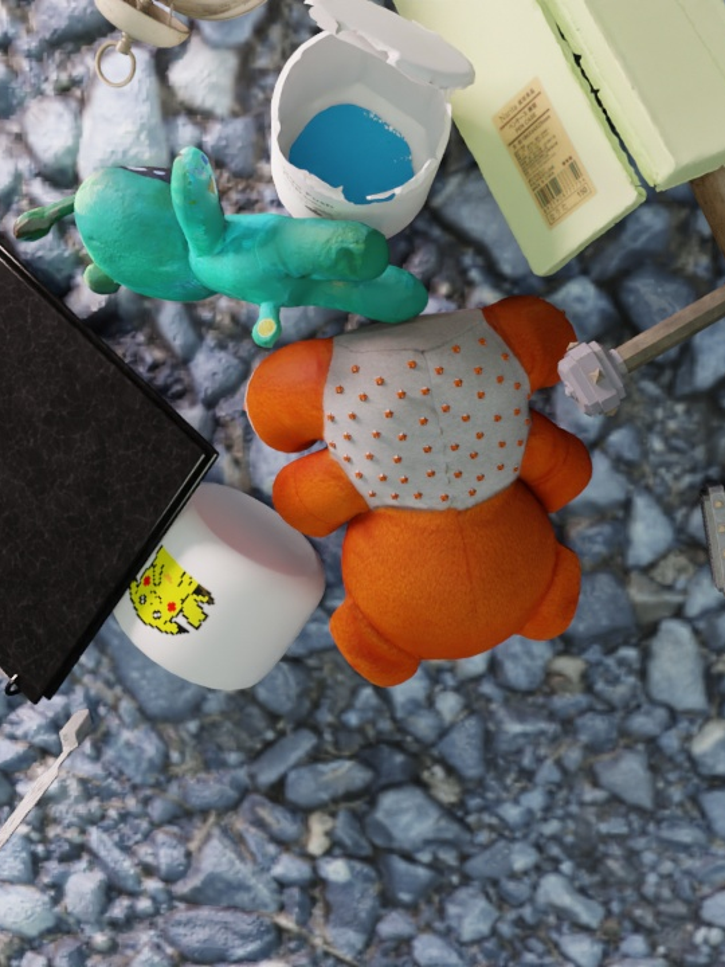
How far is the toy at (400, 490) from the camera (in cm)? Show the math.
Opposite edges: (378, 325), (476, 656)
Real size ≈ 16.7 cm
Apparent size = √((476 − 378)² + (656 − 325)²) = 345 px
Focal length ≈ 1230 px
Depth = focal length × real size / apparent size = 1230 × 16.7 / 345 = 59.5 cm
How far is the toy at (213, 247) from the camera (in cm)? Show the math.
Opposite edges: (55, 202), (414, 318)
Real size ≈ 17.0 cm
Apparent size = √((414 − 55)² + (318 − 202)²) = 377 px
Depth = focal length × real size / apparent size = 1230 × 17.0 / 377 = 55.5 cm
